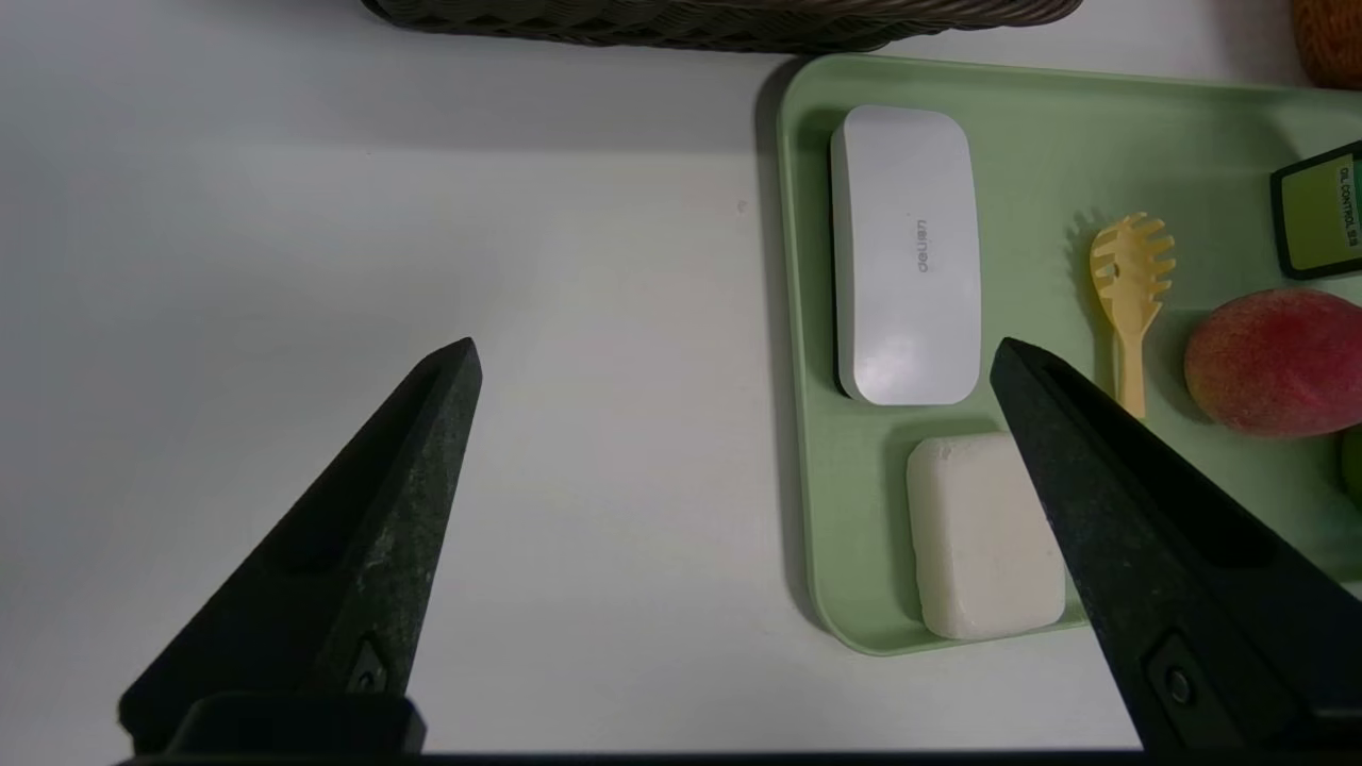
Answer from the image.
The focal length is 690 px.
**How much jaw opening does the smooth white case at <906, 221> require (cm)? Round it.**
6

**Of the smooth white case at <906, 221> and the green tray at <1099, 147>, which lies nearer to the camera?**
smooth white case

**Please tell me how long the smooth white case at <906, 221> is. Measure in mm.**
129

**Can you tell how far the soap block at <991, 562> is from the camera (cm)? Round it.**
29

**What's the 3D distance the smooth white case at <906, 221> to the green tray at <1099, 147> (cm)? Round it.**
15

